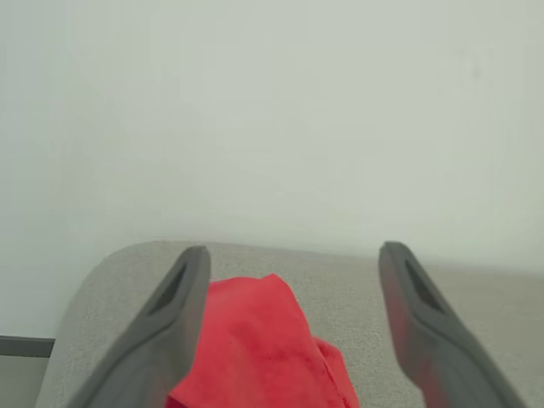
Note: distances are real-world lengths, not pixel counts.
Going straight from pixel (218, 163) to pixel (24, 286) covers 34.1 cm.
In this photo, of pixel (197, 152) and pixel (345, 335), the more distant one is pixel (197, 152).
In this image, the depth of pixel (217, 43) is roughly 39.6 cm.
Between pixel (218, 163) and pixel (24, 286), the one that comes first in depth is pixel (218, 163).
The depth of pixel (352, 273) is 45.0 cm.
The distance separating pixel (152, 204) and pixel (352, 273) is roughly 24.1 cm.
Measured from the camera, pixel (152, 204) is 49.7 cm away.
